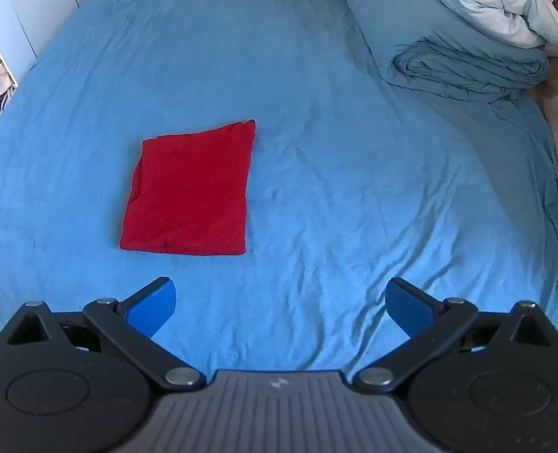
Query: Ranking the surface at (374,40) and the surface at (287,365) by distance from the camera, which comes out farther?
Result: The surface at (374,40)
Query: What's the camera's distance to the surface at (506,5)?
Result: Approximately 544 mm
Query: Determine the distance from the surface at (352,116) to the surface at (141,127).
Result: Approximately 477 mm
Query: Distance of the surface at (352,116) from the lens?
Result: Approximately 706 mm
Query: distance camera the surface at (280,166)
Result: Approximately 639 mm
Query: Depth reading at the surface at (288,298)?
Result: Approximately 532 mm
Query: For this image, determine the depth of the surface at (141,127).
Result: Approximately 667 mm
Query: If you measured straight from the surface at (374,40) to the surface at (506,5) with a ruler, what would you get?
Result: Approximately 392 mm
